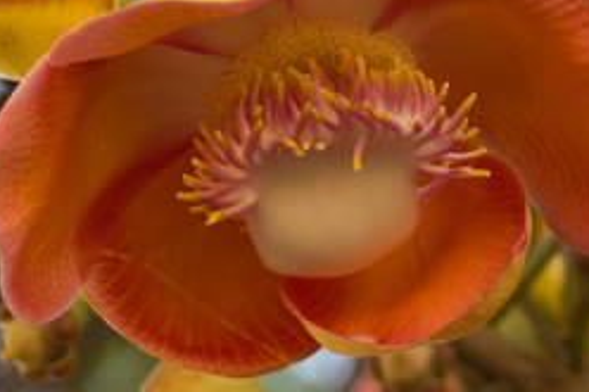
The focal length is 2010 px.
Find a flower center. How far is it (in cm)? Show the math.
Location: (328, 148)
Edge pixels: (179, 193), (471, 108)
Size in pixels = sqrt((471 - 179)^2 + (193 - 108)^2) = 304 px
True size ≈ 3.5 cm
Distance = focal length * true size / size in pixels = 2010 * 3.5 / 304 = 23.1 cm
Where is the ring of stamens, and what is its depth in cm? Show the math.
Location: (326, 127)
Edge pixels: (198, 150), (471, 108)
Size in pixels = sqrt((471 - 198)^2 + (150 - 108)^2) = 276 px
True size ≈ 3.2 cm
Distance = focal length * true size / size in pixels = 2010 * 3.2 / 276 = 23.3 cm
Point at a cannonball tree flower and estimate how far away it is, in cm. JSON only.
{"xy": [331, 134], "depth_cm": 23.0}
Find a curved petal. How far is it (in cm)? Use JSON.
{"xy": [561, 89], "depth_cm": 24.1}
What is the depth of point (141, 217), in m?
0.250
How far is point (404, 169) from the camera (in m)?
0.231
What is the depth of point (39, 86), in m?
0.223
